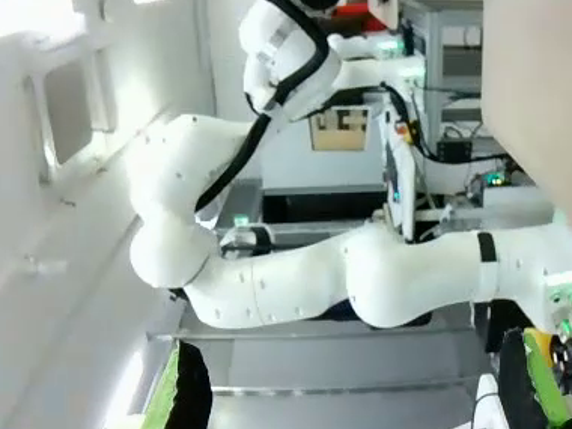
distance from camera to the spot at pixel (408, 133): 2.37 m.
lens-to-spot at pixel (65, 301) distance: 2.75 m.
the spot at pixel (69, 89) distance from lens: 2.91 m.
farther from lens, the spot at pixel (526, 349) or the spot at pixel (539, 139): The spot at pixel (539, 139).
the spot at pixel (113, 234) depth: 3.41 m.
